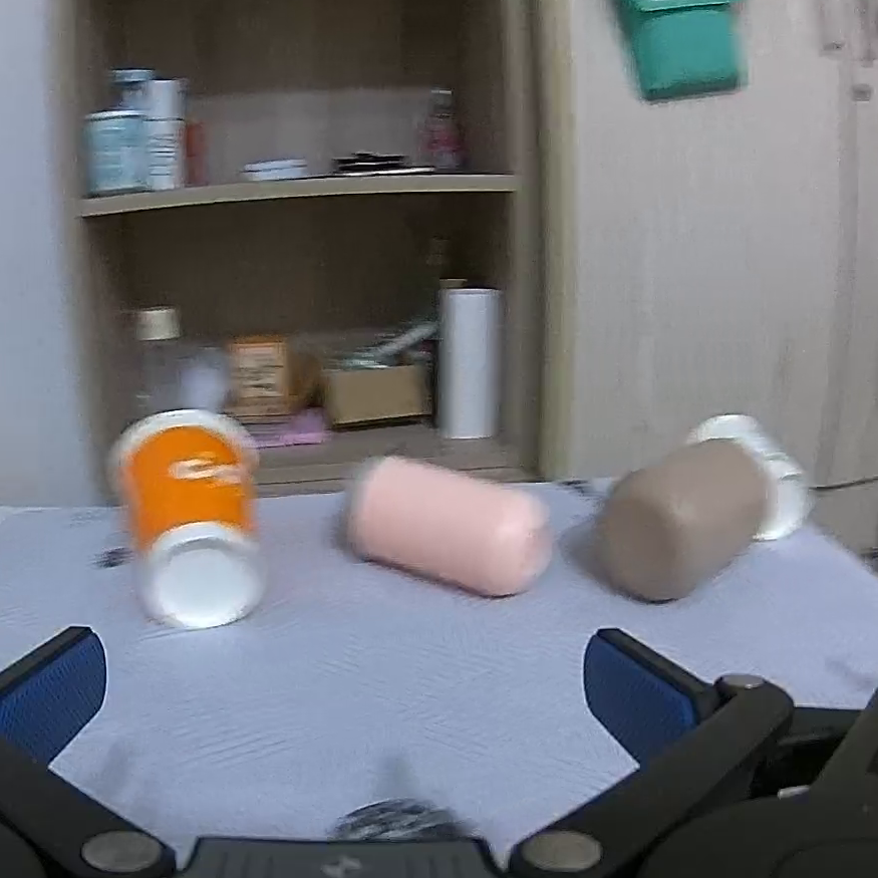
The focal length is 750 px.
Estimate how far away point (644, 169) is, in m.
0.688
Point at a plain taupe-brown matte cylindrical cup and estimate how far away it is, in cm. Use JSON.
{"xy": [680, 517], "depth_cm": 37.2}
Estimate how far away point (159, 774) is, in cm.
29.1
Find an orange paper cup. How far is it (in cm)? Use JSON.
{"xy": [185, 468], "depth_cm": 43.1}
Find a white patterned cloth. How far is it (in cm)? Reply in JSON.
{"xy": [368, 684], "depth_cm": 34.9}
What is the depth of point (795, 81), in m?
0.652
